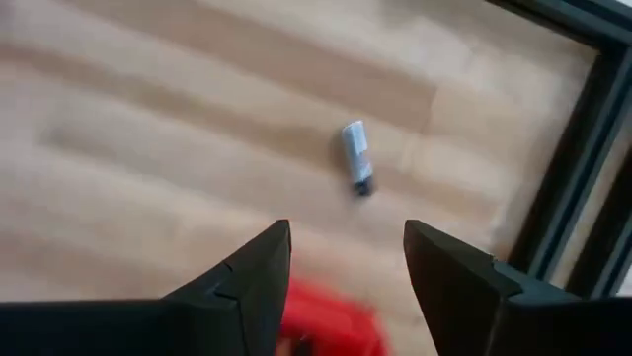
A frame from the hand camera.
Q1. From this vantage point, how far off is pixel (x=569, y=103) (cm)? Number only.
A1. 22.6

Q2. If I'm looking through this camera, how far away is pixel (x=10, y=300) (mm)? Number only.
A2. 216

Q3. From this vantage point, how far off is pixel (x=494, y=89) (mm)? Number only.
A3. 220

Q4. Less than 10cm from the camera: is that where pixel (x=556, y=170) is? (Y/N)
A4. N

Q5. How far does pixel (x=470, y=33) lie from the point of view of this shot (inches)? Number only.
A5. 8.4

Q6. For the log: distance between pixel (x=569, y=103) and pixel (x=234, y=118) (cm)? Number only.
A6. 23.4

